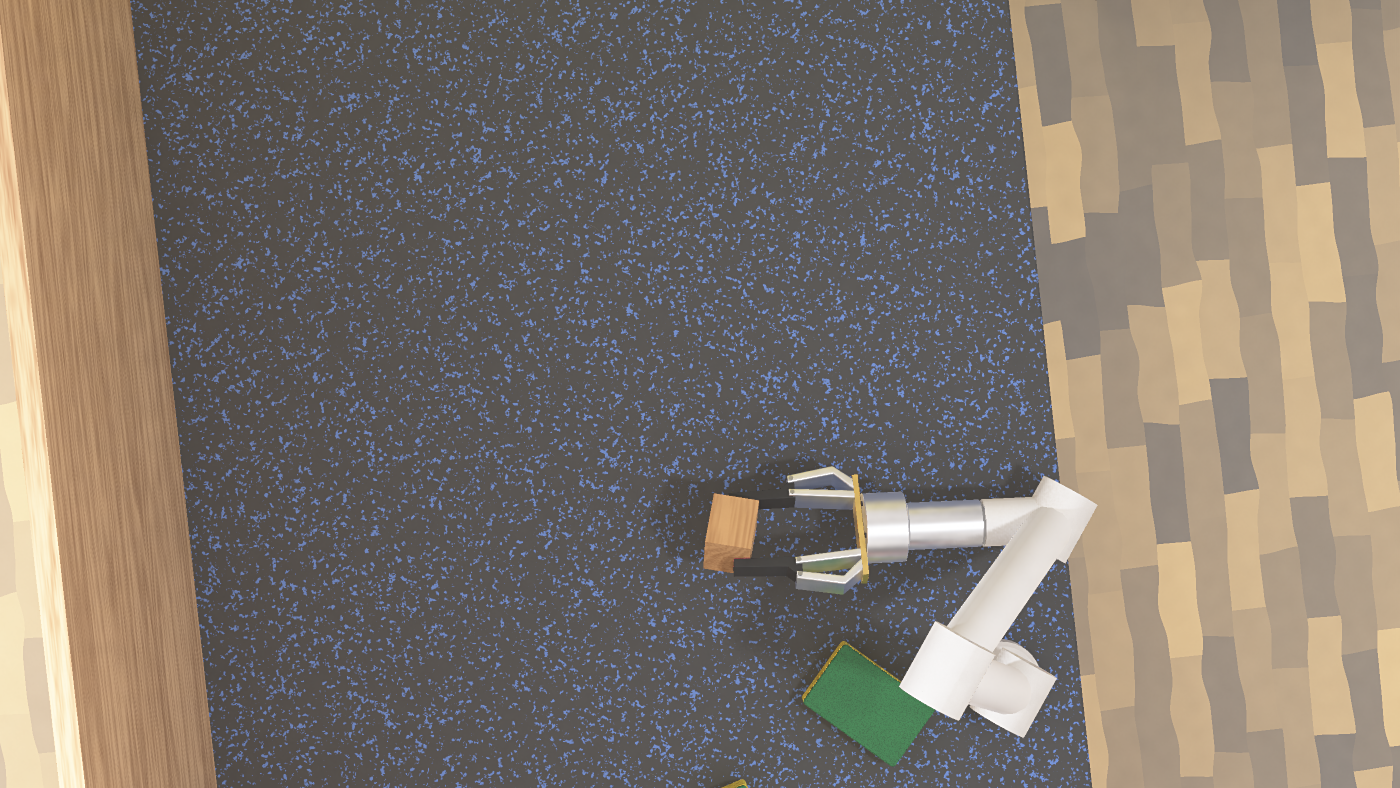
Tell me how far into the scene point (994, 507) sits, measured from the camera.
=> 2.29 m
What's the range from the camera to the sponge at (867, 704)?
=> 2.34 m
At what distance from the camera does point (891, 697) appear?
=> 2.34 m
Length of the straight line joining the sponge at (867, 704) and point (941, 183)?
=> 0.52 m
